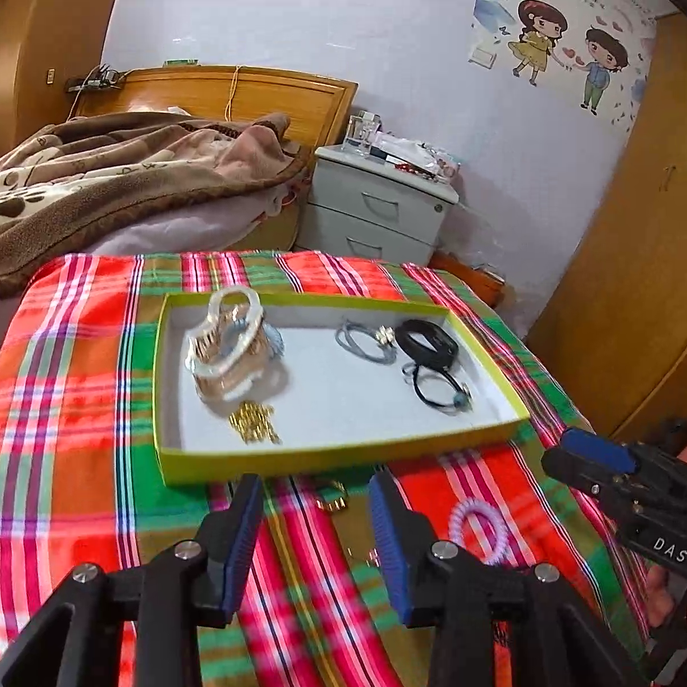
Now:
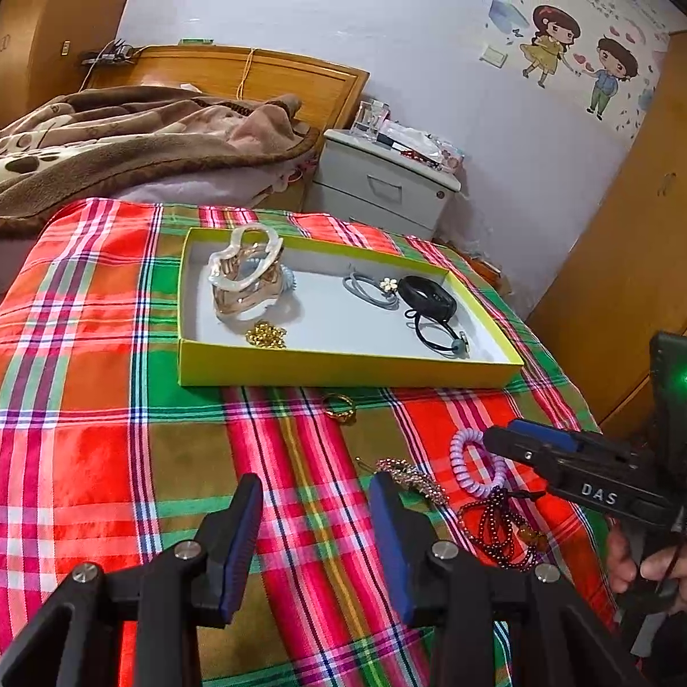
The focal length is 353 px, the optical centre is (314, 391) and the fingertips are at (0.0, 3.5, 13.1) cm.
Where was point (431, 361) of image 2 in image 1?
[431, 436]
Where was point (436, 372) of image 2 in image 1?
[437, 443]
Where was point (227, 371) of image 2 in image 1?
[212, 468]
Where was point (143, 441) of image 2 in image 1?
[133, 551]
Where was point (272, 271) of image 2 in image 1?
[254, 344]
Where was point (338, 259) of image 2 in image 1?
[329, 311]
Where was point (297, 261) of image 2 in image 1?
[285, 317]
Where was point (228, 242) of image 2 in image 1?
[206, 311]
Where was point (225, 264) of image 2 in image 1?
[201, 344]
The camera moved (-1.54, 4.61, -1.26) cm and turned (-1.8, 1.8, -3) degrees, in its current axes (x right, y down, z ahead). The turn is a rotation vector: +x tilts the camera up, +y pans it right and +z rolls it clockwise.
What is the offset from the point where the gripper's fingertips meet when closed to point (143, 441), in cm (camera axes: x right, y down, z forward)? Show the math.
In image 1: (133, 551)
Lens distortion: too large to triangulate
Depth by eye ~ 16.2 cm
Right of the camera ~ -8.6 cm
Down from the camera ~ 2.5 cm
From the fingertips = (right, down, depth) - fingertips = (-8.6, 2.5, 16.2) - (0.0, 3.5, 13.1) = (-8.6, -1.0, 3.1) cm
Between the fingers? no
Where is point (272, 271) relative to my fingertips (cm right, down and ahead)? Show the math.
In image 1: (254, 344)
Lens distortion: too large to triangulate
Depth by eye ~ 24.6 cm
Right of the camera ~ -3.0 cm
Down from the camera ~ -8.8 cm
From the fingertips = (right, down, depth) - fingertips = (-3.0, -8.8, 24.6) - (0.0, 3.5, 13.1) = (-3.0, -12.3, 11.5) cm
Between the fingers? no
